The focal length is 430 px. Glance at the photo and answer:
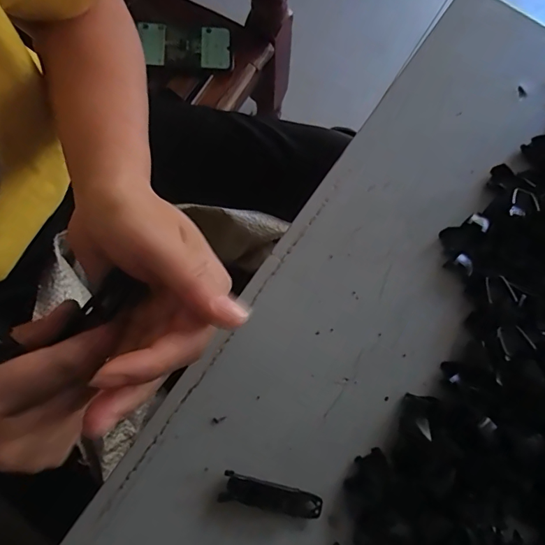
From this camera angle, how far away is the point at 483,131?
34.6 centimetres

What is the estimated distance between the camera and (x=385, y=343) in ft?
1.001

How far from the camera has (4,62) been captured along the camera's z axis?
0.850 ft

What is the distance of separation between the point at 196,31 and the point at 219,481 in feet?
2.071

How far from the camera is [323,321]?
30.7 cm

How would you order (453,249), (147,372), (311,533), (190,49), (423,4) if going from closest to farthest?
(147,372)
(311,533)
(453,249)
(190,49)
(423,4)

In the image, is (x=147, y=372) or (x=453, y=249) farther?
(x=453, y=249)

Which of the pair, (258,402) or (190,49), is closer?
(258,402)

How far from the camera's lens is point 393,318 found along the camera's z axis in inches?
12.16

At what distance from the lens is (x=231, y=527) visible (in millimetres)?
272

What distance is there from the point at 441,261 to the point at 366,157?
0.099 meters

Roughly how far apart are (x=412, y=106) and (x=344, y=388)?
0.231 metres

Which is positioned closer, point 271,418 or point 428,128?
point 271,418

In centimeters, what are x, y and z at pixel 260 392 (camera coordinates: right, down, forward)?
(-0.8, 8.2, 29.5)

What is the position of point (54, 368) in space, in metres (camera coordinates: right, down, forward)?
(-0.097, 0.043, 0.194)

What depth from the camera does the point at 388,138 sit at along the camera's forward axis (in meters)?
0.342

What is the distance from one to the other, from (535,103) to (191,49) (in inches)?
18.83

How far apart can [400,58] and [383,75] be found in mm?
66

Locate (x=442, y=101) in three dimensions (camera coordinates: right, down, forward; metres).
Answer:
(0.140, -0.140, 0.351)

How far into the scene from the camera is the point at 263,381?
0.974 feet

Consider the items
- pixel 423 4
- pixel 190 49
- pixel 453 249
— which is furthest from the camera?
pixel 423 4

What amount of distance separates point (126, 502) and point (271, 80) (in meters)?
0.720

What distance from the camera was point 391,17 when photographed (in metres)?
1.287
